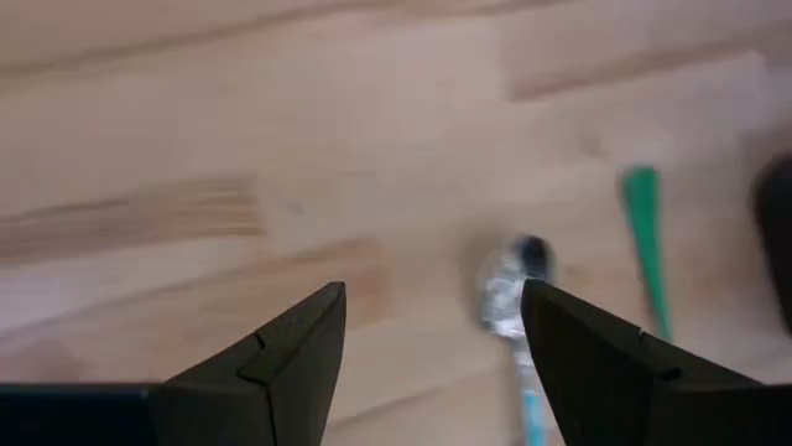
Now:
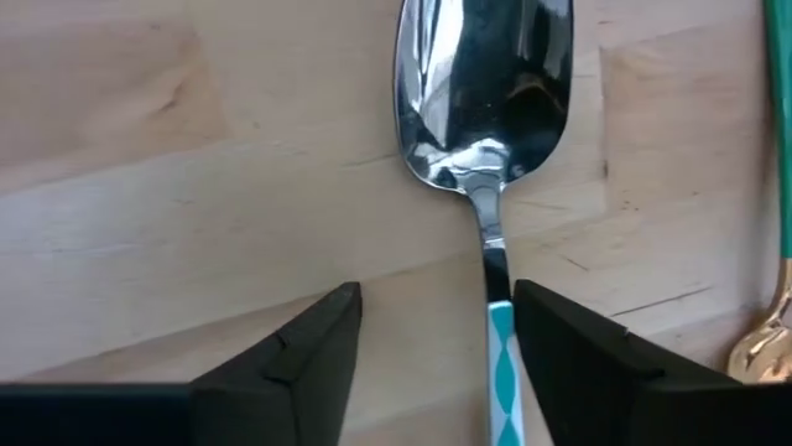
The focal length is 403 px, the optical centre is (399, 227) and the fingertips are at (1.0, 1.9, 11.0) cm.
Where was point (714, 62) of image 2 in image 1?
[616, 268]
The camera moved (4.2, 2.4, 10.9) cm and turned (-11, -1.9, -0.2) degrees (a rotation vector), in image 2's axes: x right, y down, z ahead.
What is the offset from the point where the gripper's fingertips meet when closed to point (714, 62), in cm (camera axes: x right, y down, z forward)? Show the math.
Same point in image 1: (616, 268)
Lens distortion: small
With the camera's turn undone = (616, 268) rotated by (11, 1.9, 0.2) degrees = (633, 191)
Parallax in y = 191 - 62 = 129 px
Pixels from centre = 191 - 227 = -36 px
Depth = (focal length · move down - pixels from centre · move ahead) / parallax = (403 · 2.4 - (-36) · 10.9) / 129 = (967.2 - (-392.4)) / 129 = 1359.6 / 129 = 10.5 cm
Right of the camera = (x - centre x) · depth / focal length = (714 - 399) · 10.5 / 403 = 8.2 cm
Down from the camera = (y - centre y) · depth / focal length = (62 - 227) · 10.5 / 403 = -4.3 cm
Offset = (right, down, depth) - fingertips = (8.2, -4.3, 10.5) - (1.0, 1.9, 11.0) = (7.2, -6.2, -0.5) cm
Between the fingers? no
